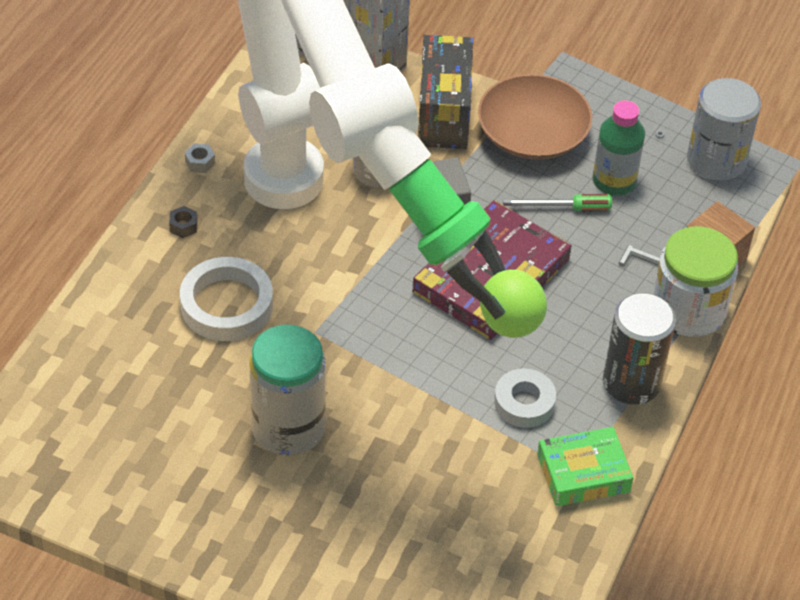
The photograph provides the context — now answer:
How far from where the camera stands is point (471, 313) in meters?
2.224

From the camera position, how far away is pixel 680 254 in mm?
2190

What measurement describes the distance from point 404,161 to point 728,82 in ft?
2.140

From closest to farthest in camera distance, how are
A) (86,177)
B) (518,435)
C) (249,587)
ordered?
1. (249,587)
2. (518,435)
3. (86,177)

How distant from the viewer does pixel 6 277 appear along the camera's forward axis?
3459mm

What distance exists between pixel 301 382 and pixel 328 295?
25.8 cm

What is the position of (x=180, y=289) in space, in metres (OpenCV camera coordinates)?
(-0.250, -0.012, 2.235)

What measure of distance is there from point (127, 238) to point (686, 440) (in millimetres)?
1294

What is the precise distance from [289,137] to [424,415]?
37.2 centimetres

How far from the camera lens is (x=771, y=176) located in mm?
2413

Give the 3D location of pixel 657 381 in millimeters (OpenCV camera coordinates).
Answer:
(283, 89, 2157)

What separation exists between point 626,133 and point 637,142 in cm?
1.9

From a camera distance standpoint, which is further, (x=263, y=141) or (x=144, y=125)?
(x=144, y=125)

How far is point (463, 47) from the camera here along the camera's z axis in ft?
7.979

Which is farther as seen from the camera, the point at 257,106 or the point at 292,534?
the point at 257,106

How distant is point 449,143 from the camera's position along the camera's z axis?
2.418 m

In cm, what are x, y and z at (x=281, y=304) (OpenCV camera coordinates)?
(-13.6, 0.5, 225.7)

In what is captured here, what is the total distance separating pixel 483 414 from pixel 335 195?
0.365 metres

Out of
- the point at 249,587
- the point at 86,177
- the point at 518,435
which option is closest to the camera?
the point at 249,587

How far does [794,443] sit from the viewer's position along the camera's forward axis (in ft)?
10.782

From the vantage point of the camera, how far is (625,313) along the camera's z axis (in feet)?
6.912

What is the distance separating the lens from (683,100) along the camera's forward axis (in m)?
3.801

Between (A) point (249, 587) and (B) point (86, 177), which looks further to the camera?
(B) point (86, 177)
